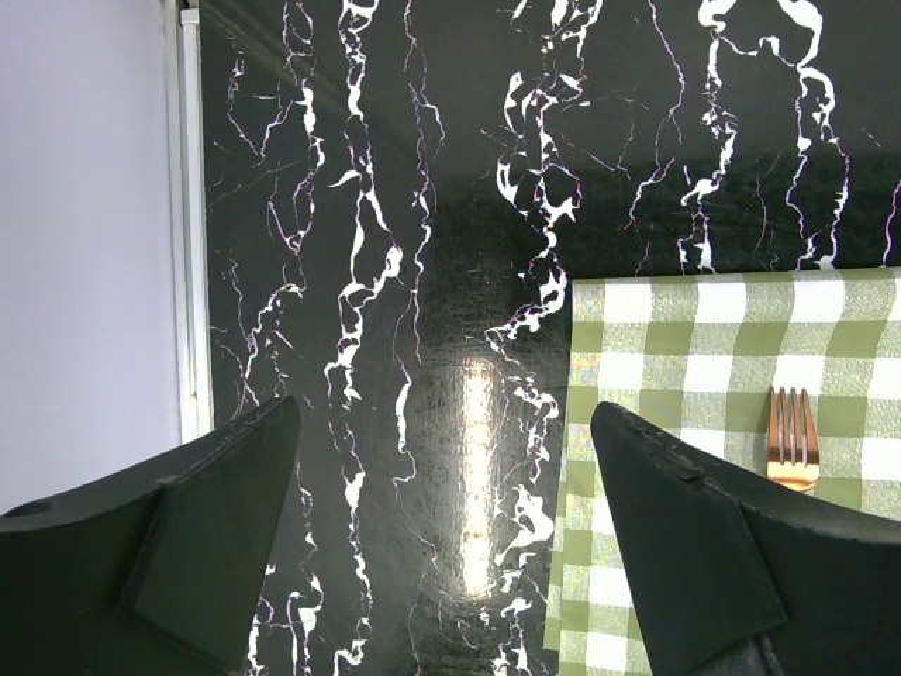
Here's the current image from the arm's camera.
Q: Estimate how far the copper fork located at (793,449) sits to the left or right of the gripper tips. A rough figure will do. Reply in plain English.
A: The horizontal offset in the image from the tool tip to the copper fork located at (793,449) is 197 mm to the right.
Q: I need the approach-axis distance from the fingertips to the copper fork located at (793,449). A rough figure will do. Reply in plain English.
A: The gripper's remaining advance to be level with the copper fork located at (793,449) is 75 mm.
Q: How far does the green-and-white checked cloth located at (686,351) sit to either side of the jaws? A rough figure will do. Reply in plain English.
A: For the fingers to line up with the green-and-white checked cloth located at (686,351), the hand should shift 139 mm to the right.
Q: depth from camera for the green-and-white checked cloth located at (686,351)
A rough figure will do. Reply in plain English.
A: Seen from the camera, the green-and-white checked cloth located at (686,351) lies at a depth of 322 mm.
